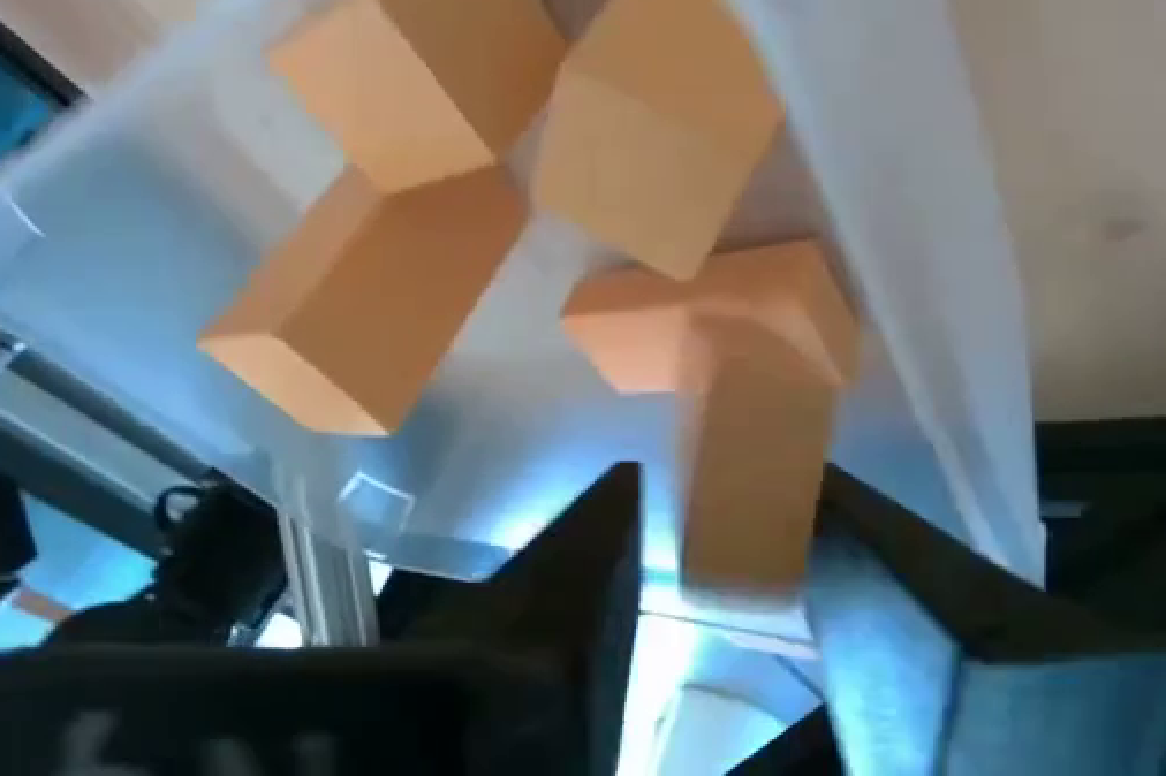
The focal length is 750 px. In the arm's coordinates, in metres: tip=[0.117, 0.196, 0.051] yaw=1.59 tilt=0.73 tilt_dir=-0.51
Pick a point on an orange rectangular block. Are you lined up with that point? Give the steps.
Orange rectangular block: pixel (743, 440)
Where the gripper would land if it went straight down: (808, 286)
Gap right in the image ≈ 0.001 m
Gap up in the image ≈ 0.019 m (measured parallel to the ground, though from here the point appears below the landing spot)
Image right, in the arm's axes = (cos(yaw), sin(yaw)) = (cos(1.59), sin(1.59)) = (-0.019, 1.000)
Image up, in the arm's axes = (-sin(yaw), cos(yaw)) = (-1.000, -0.019)
Move = gap right · image right + gap up · image up = 0.001 · (-0.019, 1.000) + 0.019 · (-1.000, -0.019) = (-0.019, 0.001) m
New position = tip + move = (0.117, 0.196) + (-0.019, 0.001) = (0.098, 0.197) m
Length of the move = √((-0.019)² + 0.001²) = 0.019 m
Lined up (within 0.02 m)? 0.019 < 0.02, so yes
